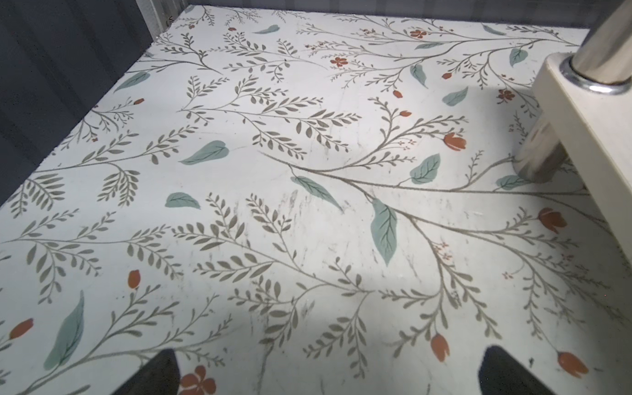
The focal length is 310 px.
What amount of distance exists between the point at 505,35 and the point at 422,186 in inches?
8.36

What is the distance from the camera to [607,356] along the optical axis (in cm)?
13.3

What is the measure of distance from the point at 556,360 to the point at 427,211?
87 mm

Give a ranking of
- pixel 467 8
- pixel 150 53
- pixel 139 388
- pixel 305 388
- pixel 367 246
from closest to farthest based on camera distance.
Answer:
pixel 139 388 → pixel 305 388 → pixel 367 246 → pixel 150 53 → pixel 467 8

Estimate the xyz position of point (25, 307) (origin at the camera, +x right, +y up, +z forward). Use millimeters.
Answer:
(-144, -51, 162)

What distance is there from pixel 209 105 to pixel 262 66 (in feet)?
0.204

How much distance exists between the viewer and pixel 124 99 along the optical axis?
0.260 metres

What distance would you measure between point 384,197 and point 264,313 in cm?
9.3

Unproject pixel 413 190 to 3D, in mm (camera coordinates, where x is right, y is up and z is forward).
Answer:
(61, 4, 191)

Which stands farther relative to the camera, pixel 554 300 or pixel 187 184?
pixel 187 184

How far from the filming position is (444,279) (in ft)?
0.517

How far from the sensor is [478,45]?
28.5 centimetres

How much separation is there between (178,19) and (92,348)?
0.311 meters

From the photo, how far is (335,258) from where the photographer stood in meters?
0.168

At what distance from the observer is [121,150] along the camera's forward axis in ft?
0.737

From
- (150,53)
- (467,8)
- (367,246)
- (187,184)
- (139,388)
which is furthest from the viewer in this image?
(467,8)

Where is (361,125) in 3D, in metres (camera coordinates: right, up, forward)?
(0.034, 0.050, 0.228)

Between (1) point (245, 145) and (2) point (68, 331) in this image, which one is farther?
(1) point (245, 145)

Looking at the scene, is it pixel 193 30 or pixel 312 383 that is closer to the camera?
pixel 312 383

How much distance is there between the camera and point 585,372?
13.0cm

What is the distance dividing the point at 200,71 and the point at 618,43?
282 mm

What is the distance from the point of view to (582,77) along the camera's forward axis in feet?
0.464

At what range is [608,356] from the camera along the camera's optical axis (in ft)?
0.435
